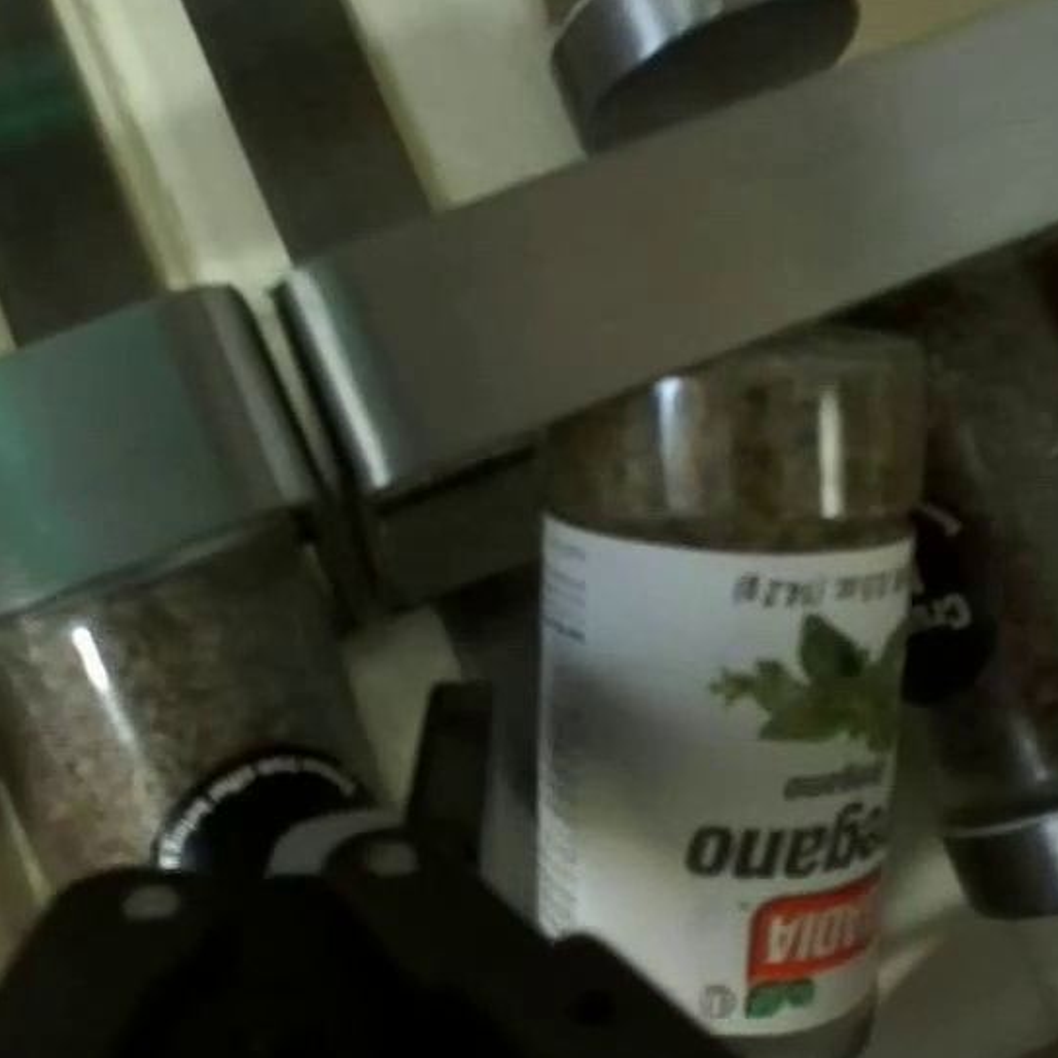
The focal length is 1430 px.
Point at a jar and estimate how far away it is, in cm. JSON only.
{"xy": [734, 479], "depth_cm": 15.0}
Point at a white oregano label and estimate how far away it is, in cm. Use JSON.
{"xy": [718, 650], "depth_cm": 15.4}
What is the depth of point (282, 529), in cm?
17.2
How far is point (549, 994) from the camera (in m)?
0.10
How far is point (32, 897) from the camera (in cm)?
17.0
